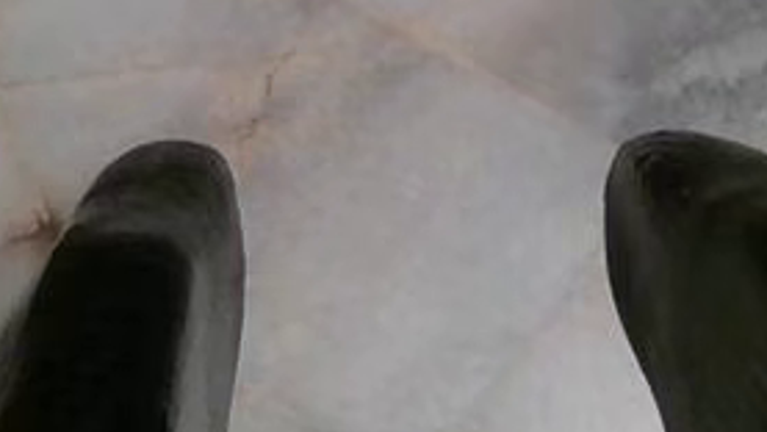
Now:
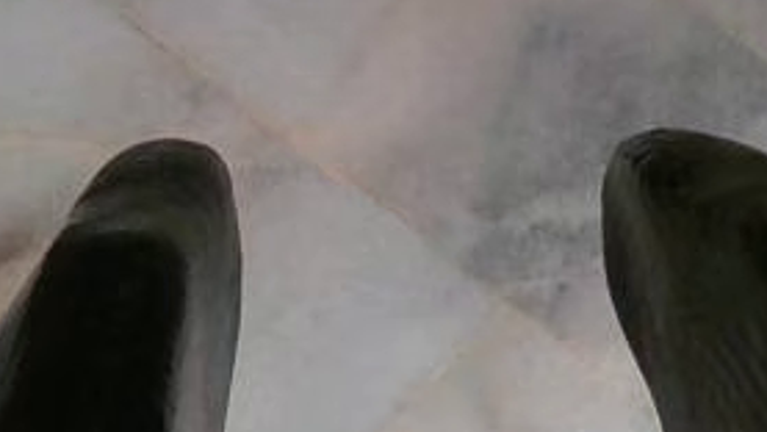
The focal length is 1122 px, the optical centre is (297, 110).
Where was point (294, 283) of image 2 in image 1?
[438, 181]
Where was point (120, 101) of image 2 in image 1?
[229, 20]
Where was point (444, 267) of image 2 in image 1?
[595, 142]
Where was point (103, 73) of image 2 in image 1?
out of view
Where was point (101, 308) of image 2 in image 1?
on the gripper
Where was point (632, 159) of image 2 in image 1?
on the gripper
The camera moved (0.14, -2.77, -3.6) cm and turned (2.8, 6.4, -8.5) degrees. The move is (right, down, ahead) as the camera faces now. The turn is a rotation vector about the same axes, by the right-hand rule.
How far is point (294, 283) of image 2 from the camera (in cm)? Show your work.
Match in image 1: (438, 181)
Lens distortion: small
Without the rotation = (438, 181) rotated by (-2.8, -6.4, 8.5) degrees = (297, 246)
Shift in y = 246 - 283 = -37 px
Pixels from centre = 246 - 110 = 136 px
Depth = (focal length * move down - pixels from centre * move ahead) / shift = (1122 * (-2.77) - 136 * (-3.6)) / (-37) = (-3107.94 - (-489.6)) / (-37) = -2618.34 / (-37) = 70.8 cm
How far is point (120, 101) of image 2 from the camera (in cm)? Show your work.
Match in image 1: (229, 20)
Lens distortion: small
Without the rotation = (229, 20) rotated by (-2.8, -6.4, 8.5) degrees = (113, 56)
Shift in y = 56 - 101 = -45 px
Pixels from centre = 56 - 110 = -54 px
Depth = (focal length * move down - pixels from centre * move ahead) / shift = (1122 * (-2.77) - (-54) * (-3.6)) / (-45) = (-3107.94 - 194.4) / (-45) = -3302.34 / (-45) = 73.4 cm
